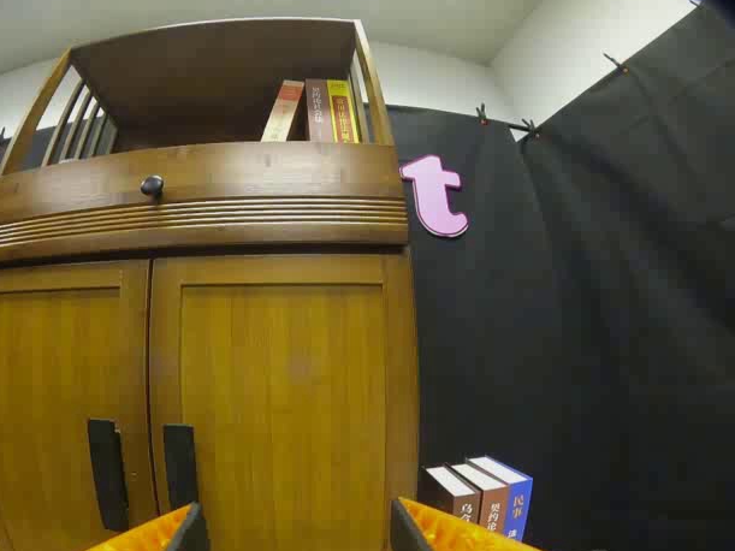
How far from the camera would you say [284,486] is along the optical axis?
326 millimetres

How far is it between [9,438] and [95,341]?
19.1 cm

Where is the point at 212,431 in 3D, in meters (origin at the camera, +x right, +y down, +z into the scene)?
(-0.149, 0.173, 0.327)

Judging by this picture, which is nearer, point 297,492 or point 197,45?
point 297,492

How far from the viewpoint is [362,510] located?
335 mm

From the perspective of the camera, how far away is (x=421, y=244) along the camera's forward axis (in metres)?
1.015

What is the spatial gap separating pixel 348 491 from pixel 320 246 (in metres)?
0.295

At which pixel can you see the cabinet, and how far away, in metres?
(187, 366), 0.339 metres

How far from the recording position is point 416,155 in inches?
43.60

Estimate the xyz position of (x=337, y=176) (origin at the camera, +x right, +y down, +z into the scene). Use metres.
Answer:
(-0.030, -0.130, 0.432)

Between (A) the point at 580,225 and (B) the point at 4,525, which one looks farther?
(A) the point at 580,225

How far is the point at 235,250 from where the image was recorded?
390 millimetres

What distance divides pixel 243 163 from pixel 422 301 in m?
0.658

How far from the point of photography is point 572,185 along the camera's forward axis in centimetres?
111.0

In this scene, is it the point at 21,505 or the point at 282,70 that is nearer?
the point at 21,505

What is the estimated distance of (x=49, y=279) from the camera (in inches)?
12.79

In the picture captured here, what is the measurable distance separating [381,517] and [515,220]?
1.005 m

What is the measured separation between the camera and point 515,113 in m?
1.741
